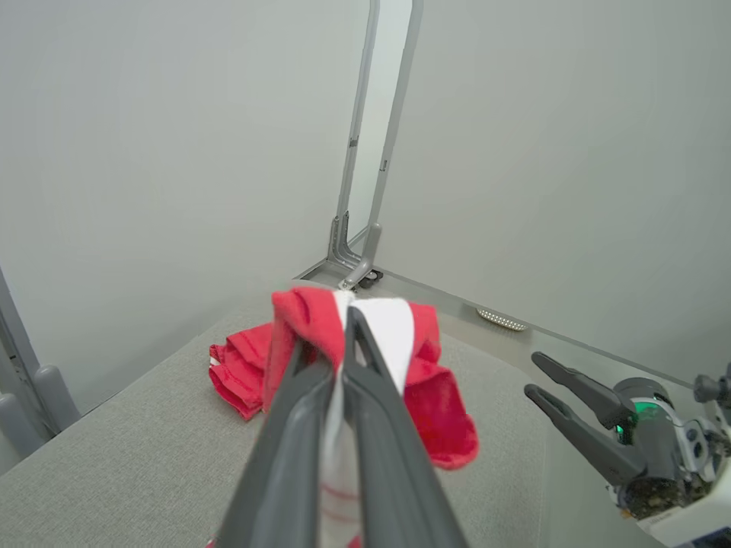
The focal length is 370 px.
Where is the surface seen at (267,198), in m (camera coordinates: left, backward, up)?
(0.247, -0.924, 0.189)

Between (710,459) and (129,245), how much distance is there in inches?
29.34

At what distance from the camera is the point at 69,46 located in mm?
425

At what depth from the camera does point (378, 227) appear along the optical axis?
4.250 ft

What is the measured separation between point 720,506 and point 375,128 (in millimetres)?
1138

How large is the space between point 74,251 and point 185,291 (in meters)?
0.268

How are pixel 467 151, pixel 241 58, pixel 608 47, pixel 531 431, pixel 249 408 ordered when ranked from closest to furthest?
pixel 249 408
pixel 531 431
pixel 241 58
pixel 608 47
pixel 467 151

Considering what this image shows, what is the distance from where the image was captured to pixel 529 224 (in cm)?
112.8

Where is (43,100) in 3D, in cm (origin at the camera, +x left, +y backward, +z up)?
(40.1, -42.5, 21.7)

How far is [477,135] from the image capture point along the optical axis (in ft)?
3.486

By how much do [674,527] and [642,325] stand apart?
1.123 m

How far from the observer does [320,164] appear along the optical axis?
3.561 ft

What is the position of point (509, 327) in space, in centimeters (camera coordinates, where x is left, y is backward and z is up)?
(-48.4, -131.1, -18.4)

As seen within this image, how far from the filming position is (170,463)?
0.369 meters

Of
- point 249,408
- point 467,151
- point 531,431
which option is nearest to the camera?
point 249,408

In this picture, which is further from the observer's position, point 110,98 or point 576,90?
point 576,90

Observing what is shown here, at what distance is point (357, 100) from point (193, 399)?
952 millimetres

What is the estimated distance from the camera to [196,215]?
731mm

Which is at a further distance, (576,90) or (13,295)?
(576,90)

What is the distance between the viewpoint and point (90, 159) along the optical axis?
506 millimetres

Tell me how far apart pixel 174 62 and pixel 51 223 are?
1.010 ft

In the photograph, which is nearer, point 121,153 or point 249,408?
point 249,408

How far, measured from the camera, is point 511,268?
1208 millimetres
